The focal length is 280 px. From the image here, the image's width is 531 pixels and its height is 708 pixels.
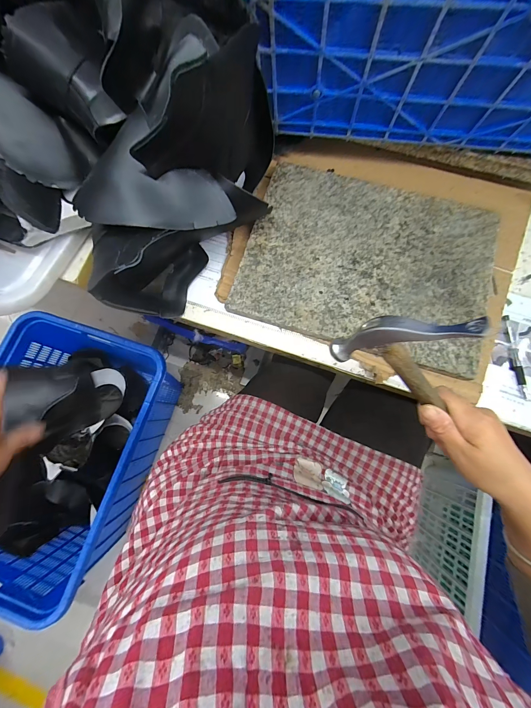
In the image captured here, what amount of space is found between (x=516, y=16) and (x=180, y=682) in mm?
630

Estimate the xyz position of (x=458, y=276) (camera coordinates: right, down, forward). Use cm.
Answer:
(31.4, -12.5, 45.6)

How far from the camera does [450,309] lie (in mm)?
442

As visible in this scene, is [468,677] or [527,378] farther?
[527,378]

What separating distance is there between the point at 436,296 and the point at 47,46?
0.634m

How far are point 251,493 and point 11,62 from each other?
2.136 ft

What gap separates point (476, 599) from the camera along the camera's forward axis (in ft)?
2.265

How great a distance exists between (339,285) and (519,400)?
1.080ft

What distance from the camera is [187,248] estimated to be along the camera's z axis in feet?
1.594

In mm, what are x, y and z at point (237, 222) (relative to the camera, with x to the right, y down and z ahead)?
(-49, -230, 491)

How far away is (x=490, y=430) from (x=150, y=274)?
49.9cm

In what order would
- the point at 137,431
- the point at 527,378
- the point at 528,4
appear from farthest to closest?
1. the point at 137,431
2. the point at 527,378
3. the point at 528,4

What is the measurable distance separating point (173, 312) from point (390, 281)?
36.1 centimetres

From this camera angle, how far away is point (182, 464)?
459mm

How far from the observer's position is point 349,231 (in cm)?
47.7

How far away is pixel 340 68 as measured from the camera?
37.2 cm

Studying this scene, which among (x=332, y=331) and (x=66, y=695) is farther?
(x=332, y=331)

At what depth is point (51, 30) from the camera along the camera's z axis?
0.362 meters

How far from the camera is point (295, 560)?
0.214m

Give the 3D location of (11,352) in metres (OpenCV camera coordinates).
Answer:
(-0.794, -0.004, 0.875)

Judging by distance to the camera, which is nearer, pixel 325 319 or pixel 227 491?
pixel 227 491

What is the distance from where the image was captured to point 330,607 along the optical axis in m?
0.200

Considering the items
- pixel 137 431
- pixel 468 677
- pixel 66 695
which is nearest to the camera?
pixel 66 695
